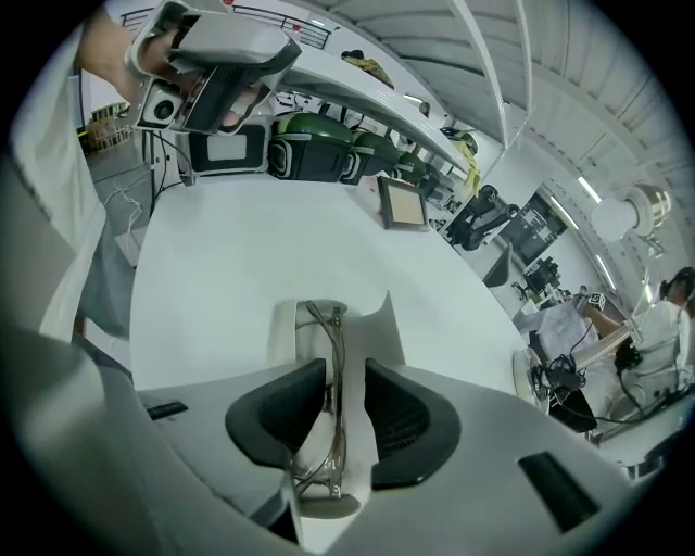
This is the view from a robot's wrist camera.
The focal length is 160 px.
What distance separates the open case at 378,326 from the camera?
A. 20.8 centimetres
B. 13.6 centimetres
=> B. 13.6 centimetres
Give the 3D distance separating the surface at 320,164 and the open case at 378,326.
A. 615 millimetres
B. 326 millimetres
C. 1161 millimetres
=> A. 615 millimetres
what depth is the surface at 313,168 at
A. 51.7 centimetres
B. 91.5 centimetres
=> A. 51.7 centimetres
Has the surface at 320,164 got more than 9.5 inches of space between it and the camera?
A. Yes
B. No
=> A. Yes
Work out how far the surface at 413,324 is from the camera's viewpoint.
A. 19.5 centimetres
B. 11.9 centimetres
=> A. 19.5 centimetres
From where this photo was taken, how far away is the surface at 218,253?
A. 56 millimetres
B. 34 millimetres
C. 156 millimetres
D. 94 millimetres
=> C. 156 millimetres
